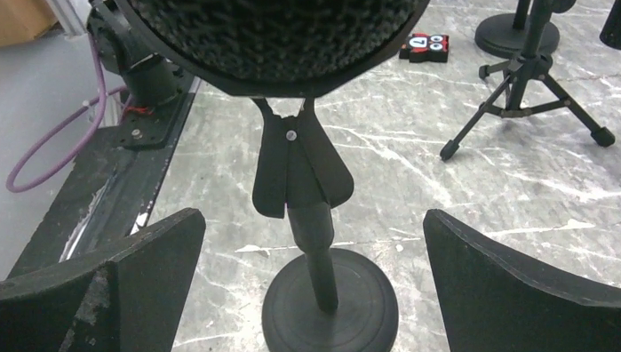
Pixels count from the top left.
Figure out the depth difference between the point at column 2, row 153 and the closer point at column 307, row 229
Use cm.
33.7
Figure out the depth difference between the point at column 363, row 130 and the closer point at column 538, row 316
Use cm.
39.9
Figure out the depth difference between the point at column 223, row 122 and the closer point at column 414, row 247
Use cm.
16.7
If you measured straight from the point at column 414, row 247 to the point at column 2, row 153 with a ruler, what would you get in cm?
54.3
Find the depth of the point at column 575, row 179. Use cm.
37.5
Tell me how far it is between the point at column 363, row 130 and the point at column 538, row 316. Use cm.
40.7
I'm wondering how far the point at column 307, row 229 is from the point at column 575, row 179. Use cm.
32.8
